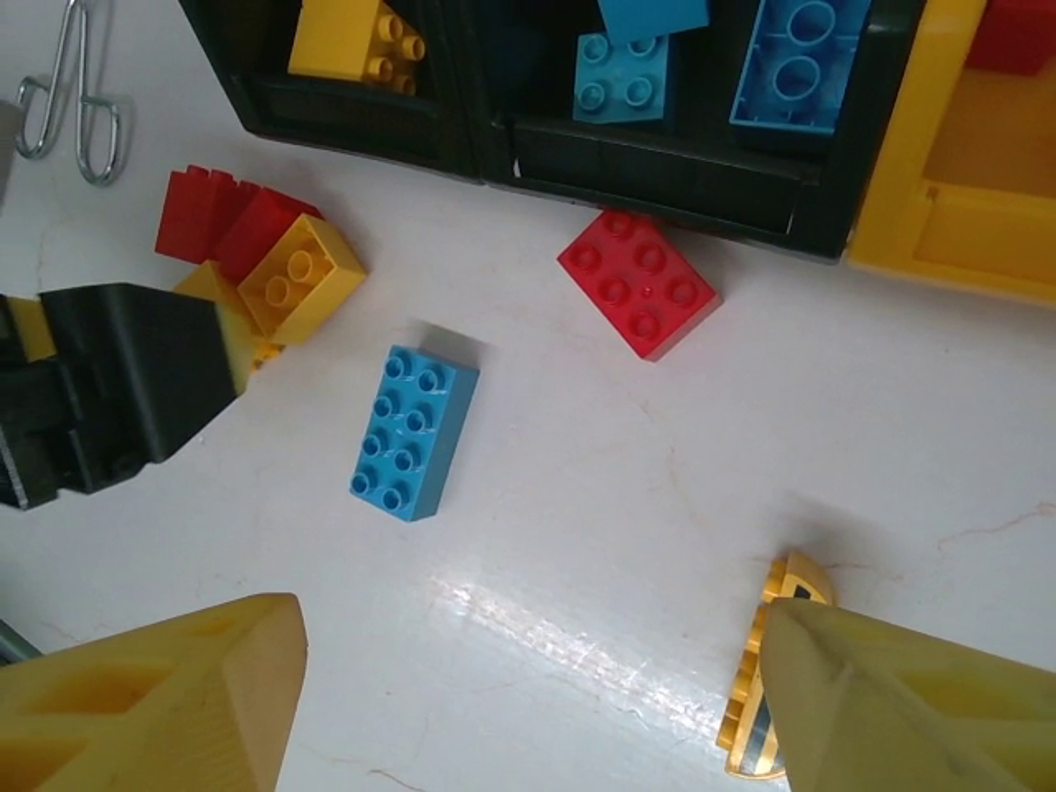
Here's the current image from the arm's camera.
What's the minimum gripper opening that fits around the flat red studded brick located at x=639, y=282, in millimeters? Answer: 32 millimeters
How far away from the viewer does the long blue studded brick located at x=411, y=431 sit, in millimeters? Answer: 246 millimeters
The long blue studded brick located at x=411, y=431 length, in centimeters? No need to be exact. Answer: 6 centimeters
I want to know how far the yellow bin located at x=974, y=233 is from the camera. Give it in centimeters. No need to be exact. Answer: 16 centimeters
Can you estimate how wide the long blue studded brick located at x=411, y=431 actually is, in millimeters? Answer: 37 millimeters
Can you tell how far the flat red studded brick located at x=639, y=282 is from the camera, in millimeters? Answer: 216 millimeters
